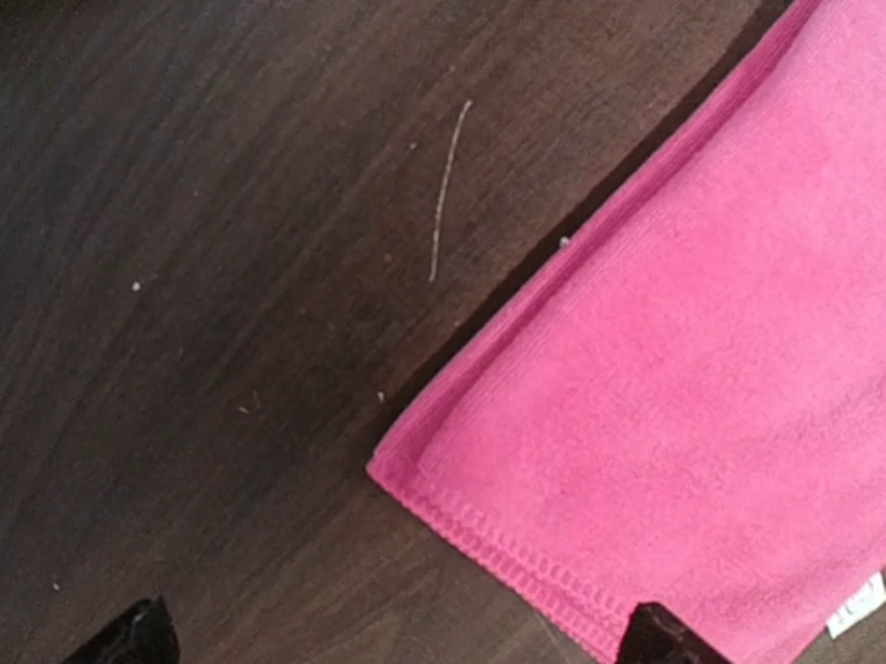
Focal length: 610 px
(1) Should the gripper go up or down in the onboard camera view so it's aimed squarely at the small white tag at (x=870, y=598)?
a) up
b) down
Solution: b
(2) The magenta towel at (x=697, y=423): nearer than 5 cm to the end effector's fingertips?
a) Yes
b) No
Solution: b
(3) How far ahead, along the approach direction, is the small white tag at (x=870, y=598) from the gripper fingers?
a) 2 cm
b) 4 cm
c) 1 cm
Solution: b
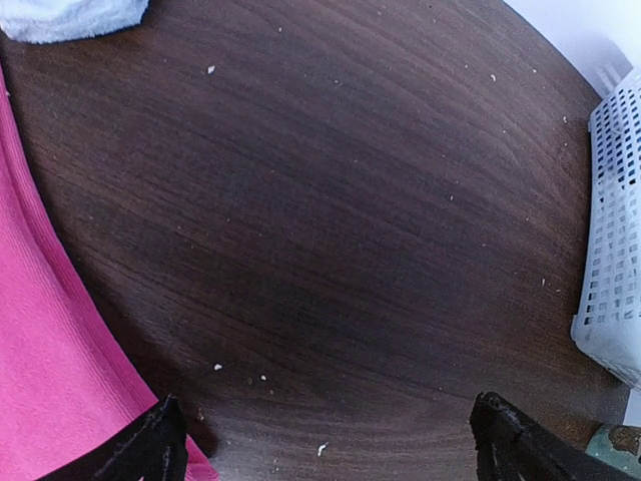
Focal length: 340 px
(4) The pink towel at (x=72, y=390): nearer than 4.6 cm to the end effector's fingertips?
a) No
b) Yes
Solution: a
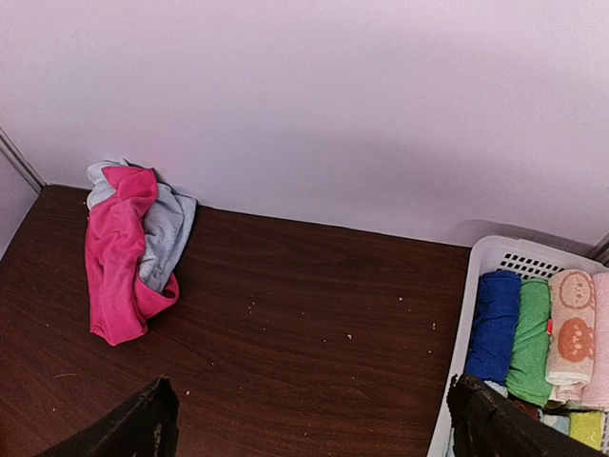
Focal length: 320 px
(5) The white basket at (x=529, y=259): nearer than 70 cm to the end effector's fingertips?
a) No
b) Yes
Solution: b
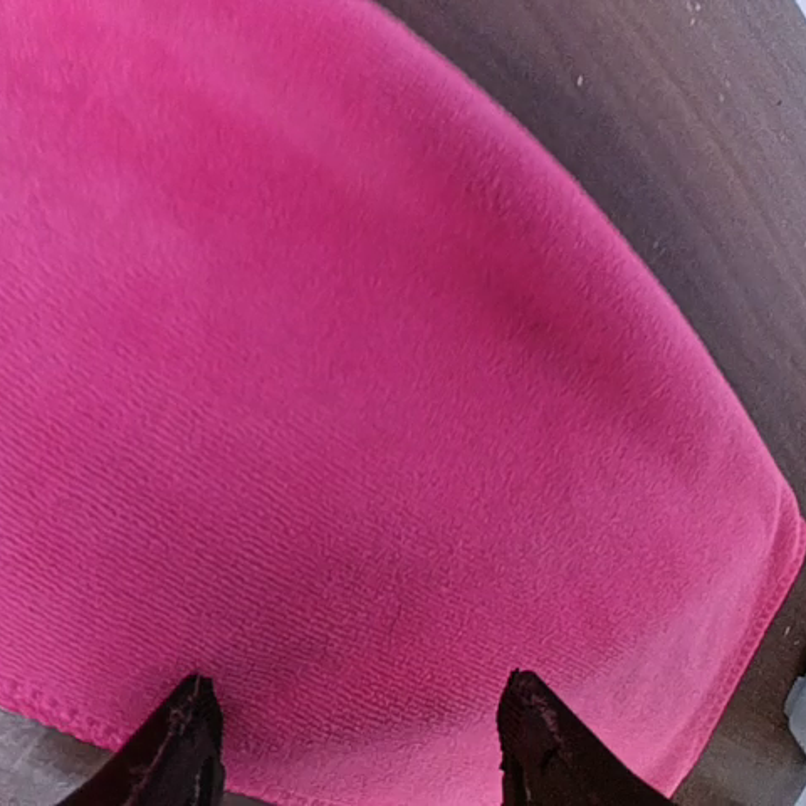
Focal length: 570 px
(6) The magenta towel at (x=234, y=361): nearer than 4 cm to the end effector's fingertips?
a) Yes
b) No
Solution: b
